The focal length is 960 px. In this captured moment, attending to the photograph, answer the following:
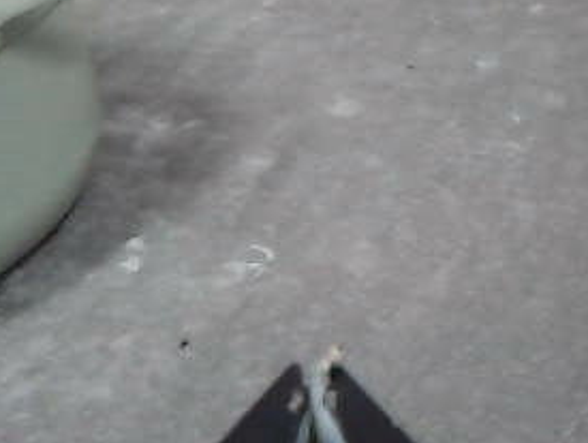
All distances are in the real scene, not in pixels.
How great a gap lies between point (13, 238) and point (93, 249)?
47 mm

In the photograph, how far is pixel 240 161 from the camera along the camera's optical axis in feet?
1.454

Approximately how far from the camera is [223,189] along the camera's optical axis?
0.424 metres

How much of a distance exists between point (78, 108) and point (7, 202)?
5.3 centimetres

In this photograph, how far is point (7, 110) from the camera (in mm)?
332

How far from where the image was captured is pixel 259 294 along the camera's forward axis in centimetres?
35.6

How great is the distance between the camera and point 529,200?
396mm

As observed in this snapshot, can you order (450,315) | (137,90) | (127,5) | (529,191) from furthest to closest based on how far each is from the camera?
(127,5) → (137,90) → (529,191) → (450,315)

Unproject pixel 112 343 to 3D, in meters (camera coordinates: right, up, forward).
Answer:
(-0.064, -0.043, 0.340)

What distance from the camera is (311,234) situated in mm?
389

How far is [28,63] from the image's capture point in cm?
33.4

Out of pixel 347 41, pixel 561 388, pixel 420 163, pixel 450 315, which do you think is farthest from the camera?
pixel 347 41

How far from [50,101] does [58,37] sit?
24 millimetres

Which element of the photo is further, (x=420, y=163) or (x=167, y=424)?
(x=420, y=163)

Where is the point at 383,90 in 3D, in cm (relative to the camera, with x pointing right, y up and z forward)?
(4.6, 6.7, 49.4)

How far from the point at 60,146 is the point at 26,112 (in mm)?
27

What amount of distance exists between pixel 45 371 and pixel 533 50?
0.322m

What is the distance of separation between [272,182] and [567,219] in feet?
0.416

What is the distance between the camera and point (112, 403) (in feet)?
1.032

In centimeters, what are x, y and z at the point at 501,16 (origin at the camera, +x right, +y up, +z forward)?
(12.3, 12.2, 56.7)

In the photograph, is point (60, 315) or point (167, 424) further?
point (60, 315)

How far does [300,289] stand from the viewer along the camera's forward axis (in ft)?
1.172

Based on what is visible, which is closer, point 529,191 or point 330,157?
point 529,191
